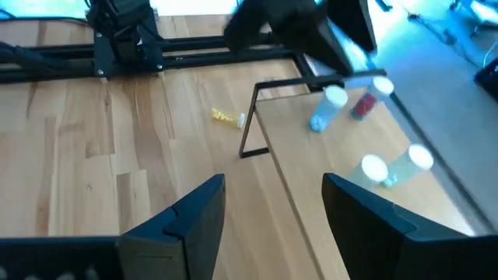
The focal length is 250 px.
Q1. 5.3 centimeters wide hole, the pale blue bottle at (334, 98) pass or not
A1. yes

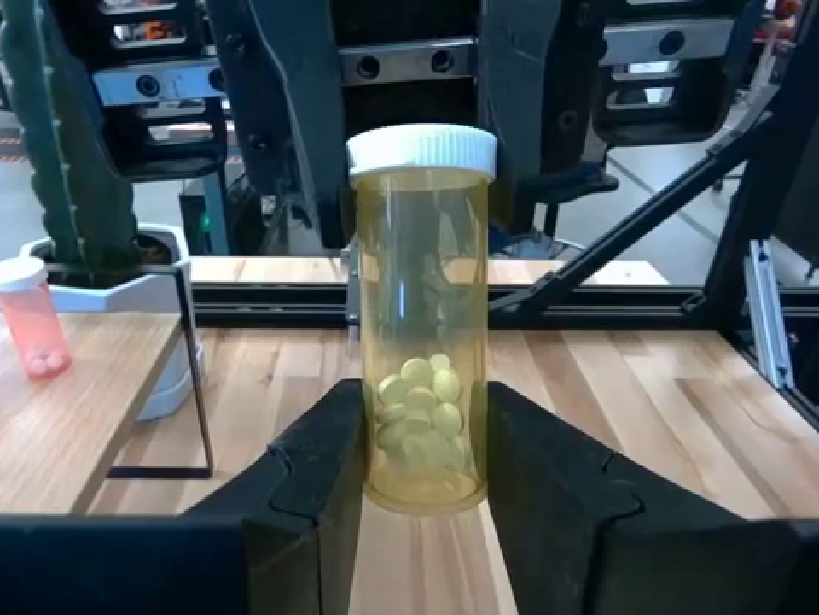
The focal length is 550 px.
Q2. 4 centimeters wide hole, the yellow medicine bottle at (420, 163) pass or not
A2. yes

